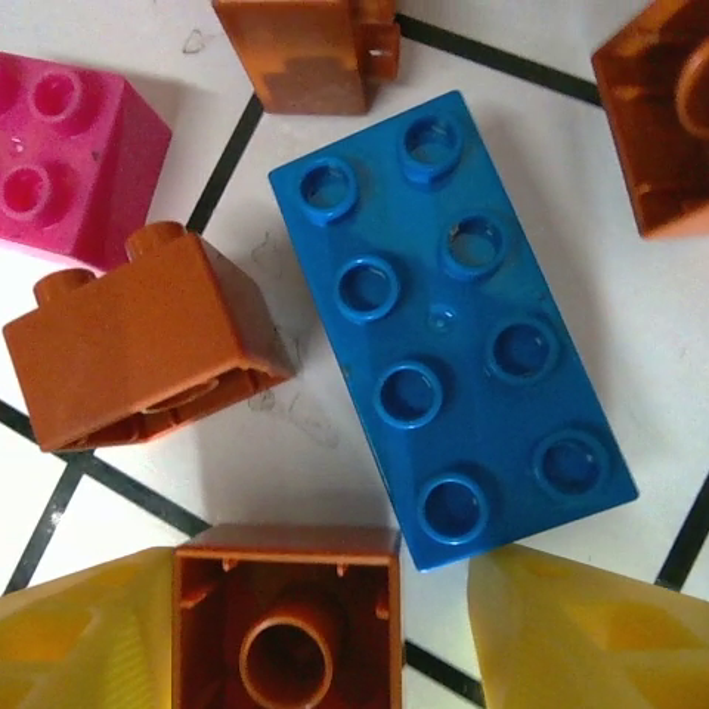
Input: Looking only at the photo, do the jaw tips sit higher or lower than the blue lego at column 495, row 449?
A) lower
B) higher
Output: A
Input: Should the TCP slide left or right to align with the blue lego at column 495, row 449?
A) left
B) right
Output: B
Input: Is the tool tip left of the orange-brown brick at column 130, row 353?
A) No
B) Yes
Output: A
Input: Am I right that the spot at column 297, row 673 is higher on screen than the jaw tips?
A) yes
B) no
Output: B
